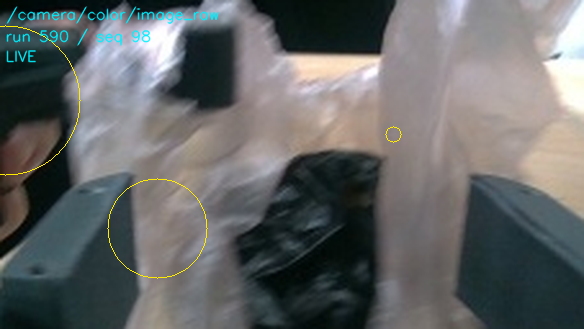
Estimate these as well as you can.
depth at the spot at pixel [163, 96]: 4.6 in
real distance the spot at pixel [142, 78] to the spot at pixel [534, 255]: 3.1 in
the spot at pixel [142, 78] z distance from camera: 4.4 in
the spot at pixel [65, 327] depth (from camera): 2.5 in
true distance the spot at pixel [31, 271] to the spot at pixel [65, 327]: 0.3 in
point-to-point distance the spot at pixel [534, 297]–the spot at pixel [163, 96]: 3.1 in
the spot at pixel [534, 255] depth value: 3.3 in
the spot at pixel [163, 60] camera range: 4.5 in
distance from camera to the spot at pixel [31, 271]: 2.5 in
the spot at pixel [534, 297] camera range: 3.3 in
